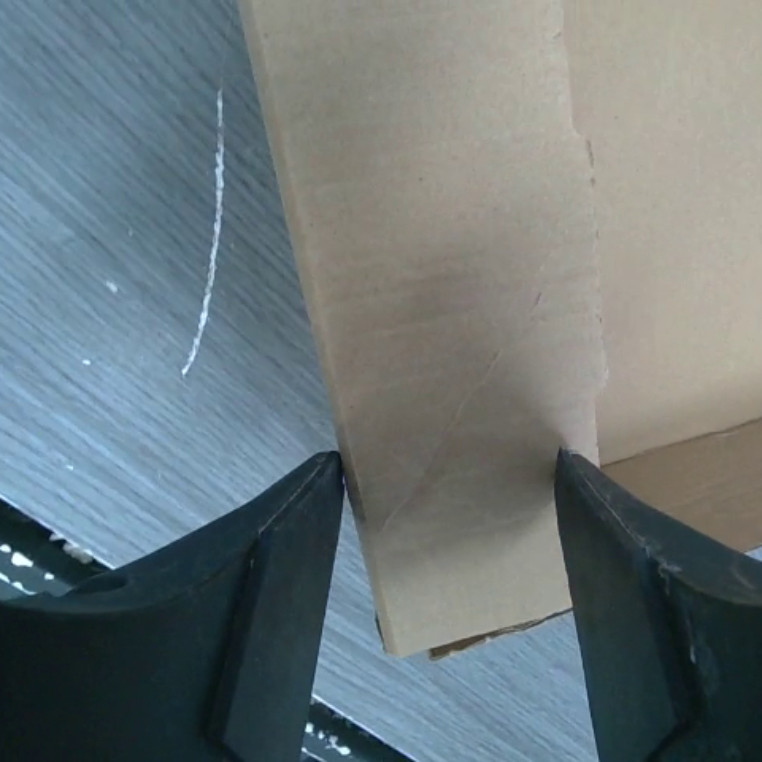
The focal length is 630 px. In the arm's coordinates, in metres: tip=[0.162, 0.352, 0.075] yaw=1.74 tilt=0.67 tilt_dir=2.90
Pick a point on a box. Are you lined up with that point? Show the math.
Box: pixel (658, 230)
Where the gripper would land if lowered straight down: (444, 462)
Offset right in the picture ≈ 0.093 m
Offset up in the picture ≈ 0.053 m
Picture right, in the arm's axes = (cos(yaw), sin(yaw)) = (cos(1.74), sin(1.74)) = (-0.168, 0.986)
Picture up, in the arm's axes = (-sin(yaw), cos(yaw)) = (-0.986, -0.168)
Move = offset right × picture right + offset up × picture up = 0.093 × (-0.168, 0.986) + 0.053 × (-0.986, -0.168) = (-0.068, 0.083) m
Goal = tip + move = (0.162, 0.352) + (-0.068, 0.083) = (0.094, 0.435) m
Length of the move = √((-0.068)² + 0.083²) = 0.107 m
Lined up (within 0.02 m)? 0.107 ≥ 0.02, so no
